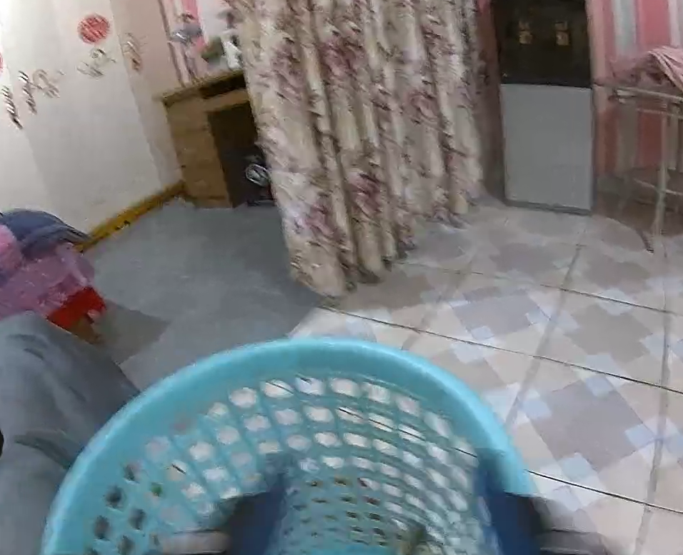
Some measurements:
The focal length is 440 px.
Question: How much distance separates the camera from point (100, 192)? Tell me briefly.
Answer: From the lens, point (100, 192) is about 2.532 metres away.

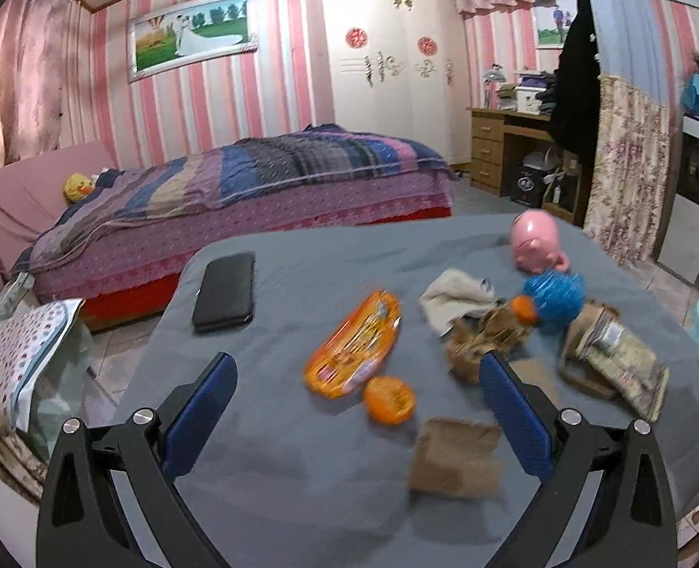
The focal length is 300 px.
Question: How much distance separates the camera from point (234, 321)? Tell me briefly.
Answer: From the lens, point (234, 321) is about 0.325 metres away.

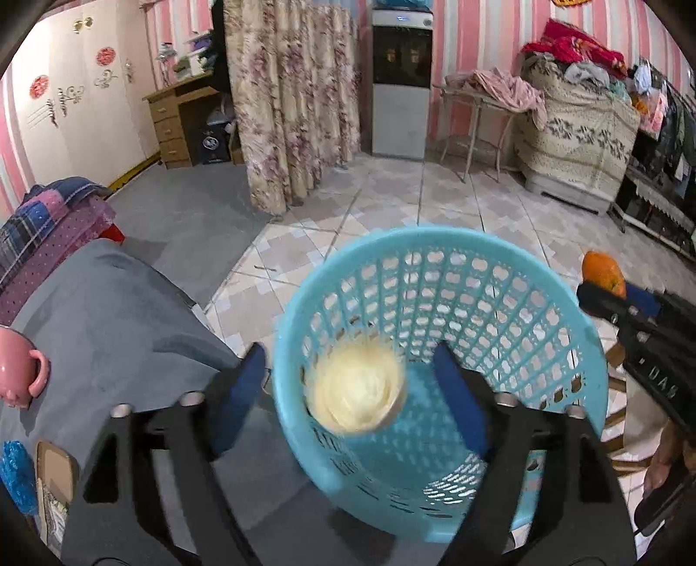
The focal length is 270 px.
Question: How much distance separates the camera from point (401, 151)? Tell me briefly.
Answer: From the lens, point (401, 151) is about 1.575 metres away.

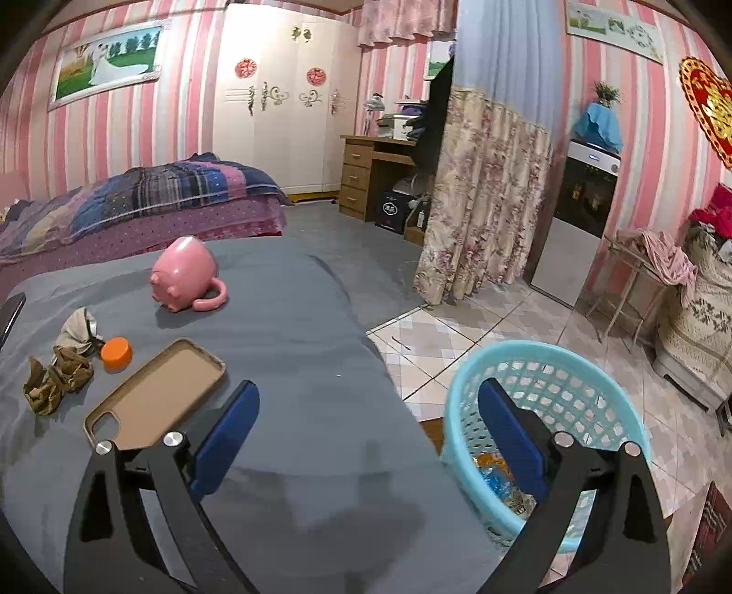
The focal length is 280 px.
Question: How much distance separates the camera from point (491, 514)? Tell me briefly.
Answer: From the lens, point (491, 514) is about 0.132 metres away.

